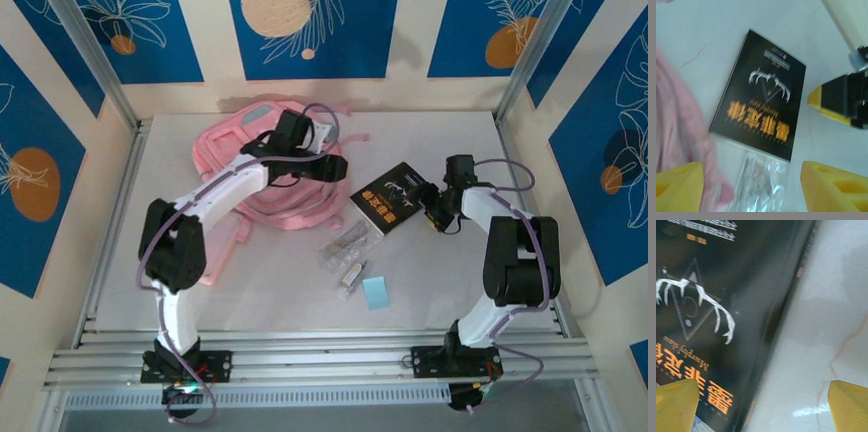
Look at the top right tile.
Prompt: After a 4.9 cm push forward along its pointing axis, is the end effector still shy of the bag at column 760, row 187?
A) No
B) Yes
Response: B

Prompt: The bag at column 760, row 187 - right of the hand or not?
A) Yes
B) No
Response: A

